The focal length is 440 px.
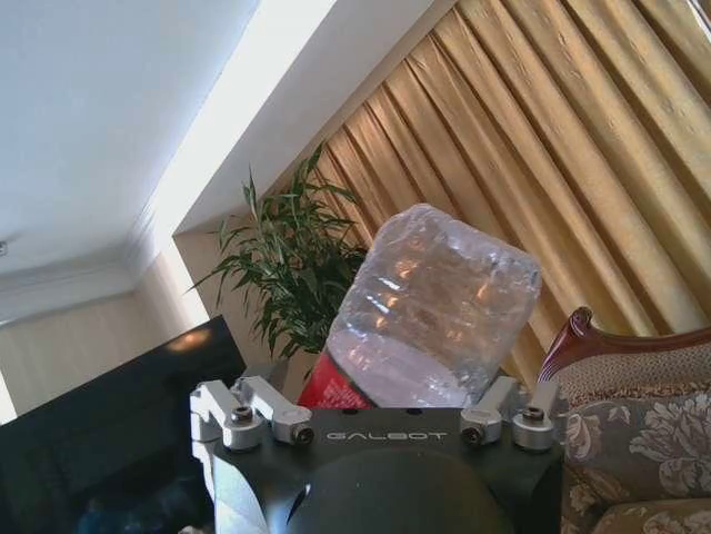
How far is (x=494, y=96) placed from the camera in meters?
2.036

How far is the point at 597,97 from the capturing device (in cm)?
177.2

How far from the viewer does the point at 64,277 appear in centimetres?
300.1

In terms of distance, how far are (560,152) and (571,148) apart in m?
0.049

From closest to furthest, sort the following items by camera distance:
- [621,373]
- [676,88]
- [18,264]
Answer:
[621,373], [676,88], [18,264]

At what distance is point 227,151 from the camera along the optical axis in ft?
7.076

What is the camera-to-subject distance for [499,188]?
2.122 metres

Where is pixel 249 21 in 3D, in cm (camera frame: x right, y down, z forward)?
(-43.0, -105.1, 182.5)

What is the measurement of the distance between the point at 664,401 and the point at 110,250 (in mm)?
3191

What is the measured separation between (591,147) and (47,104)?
86.79 inches

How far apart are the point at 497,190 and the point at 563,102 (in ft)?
1.553

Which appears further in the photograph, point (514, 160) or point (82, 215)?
point (82, 215)

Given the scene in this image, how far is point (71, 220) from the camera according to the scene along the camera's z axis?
246.3 centimetres

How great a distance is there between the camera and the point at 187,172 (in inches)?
94.56

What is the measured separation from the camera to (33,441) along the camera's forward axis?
1.610m

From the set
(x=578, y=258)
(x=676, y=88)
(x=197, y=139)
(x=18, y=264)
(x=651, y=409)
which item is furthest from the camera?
(x=18, y=264)

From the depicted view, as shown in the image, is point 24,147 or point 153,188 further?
point 153,188

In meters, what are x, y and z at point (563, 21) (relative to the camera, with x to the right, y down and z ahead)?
(0.884, -1.033, 1.792)

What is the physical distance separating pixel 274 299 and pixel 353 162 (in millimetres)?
1040

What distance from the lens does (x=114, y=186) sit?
2.388m

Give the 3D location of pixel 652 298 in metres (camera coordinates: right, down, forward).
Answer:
(1.262, 0.119, 1.805)

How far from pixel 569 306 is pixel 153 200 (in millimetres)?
2440

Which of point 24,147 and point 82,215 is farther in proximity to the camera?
point 82,215
